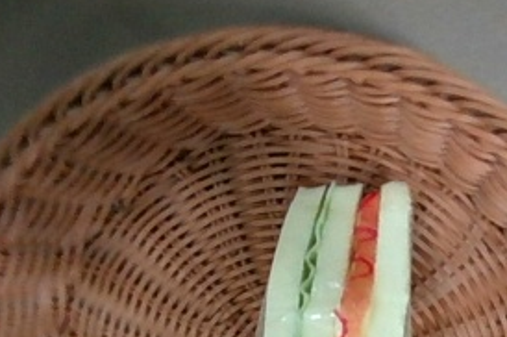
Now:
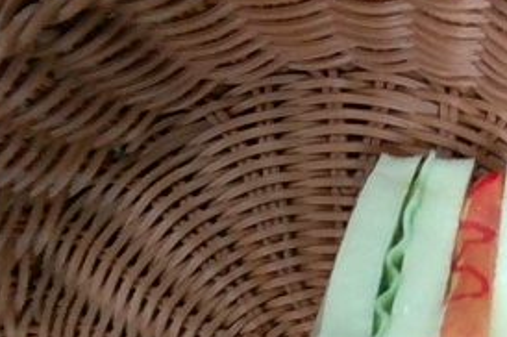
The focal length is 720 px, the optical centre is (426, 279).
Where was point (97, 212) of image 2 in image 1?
[108, 249]
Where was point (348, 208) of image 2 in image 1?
[279, 226]
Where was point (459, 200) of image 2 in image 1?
[353, 213]
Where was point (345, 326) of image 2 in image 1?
[280, 305]
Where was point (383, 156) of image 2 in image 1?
[300, 188]
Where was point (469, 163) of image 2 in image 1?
[358, 187]
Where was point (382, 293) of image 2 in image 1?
[303, 281]
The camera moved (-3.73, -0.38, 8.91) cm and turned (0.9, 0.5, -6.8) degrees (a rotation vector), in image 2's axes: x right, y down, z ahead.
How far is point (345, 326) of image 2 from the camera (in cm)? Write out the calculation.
Same point in image 1: (280, 305)
Lens distortion: small
Corrected for the turn = (280, 305) rotated by (-0.9, -0.5, 6.8) degrees = (271, 298)
Parallax in x = 271 - 345 = -74 px
Pixels from centre = 271 - 426 = -155 px
Depth = (focal length * move right - pixels from centre * move ahead) / parallax = (720 * (-3.73) - (-155) * 8.91) / (-74) = (-2685.6 - (-1381.05)) / (-74) = -1304.55 / (-74) = 17.6 cm
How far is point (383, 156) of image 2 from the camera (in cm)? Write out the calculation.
Same point in image 1: (300, 188)
Lens distortion: small
Corrected for the turn = (300, 188) rotated by (-0.9, -0.5, 6.8) degrees = (305, 185)
Parallax in x = 305 - 383 = -78 px
Pixels from centre = 305 - 426 = -121 px
Depth = (focal length * move right - pixels from centre * move ahead) / parallax = (720 * (-3.73) - (-121) * 8.91) / (-78) = (-2685.6 - (-1078.11)) / (-78) = -1607.49 / (-78) = 20.6 cm
